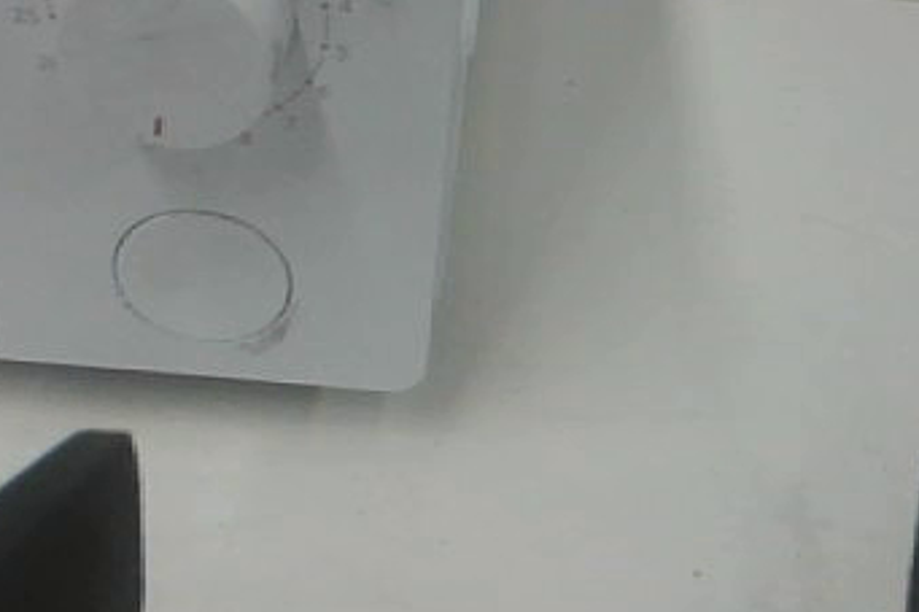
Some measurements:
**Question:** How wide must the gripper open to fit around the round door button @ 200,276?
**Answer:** about 35 mm

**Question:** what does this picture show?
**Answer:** A close-up of a grey control panel corner with a numbered dial and a round button, against a plain off-white surface.

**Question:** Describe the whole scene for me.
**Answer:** The corner of a grey panel fills the upper left, with a round dial that has numbers around it and an oval outline below. The panel sits in front of a plain off-white surface. A dark gripper finger pokes in at the lower left, and a thin dark sliver shows at the right edge.

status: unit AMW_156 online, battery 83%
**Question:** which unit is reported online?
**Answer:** AMW_156

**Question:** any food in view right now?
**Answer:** No, none visible.

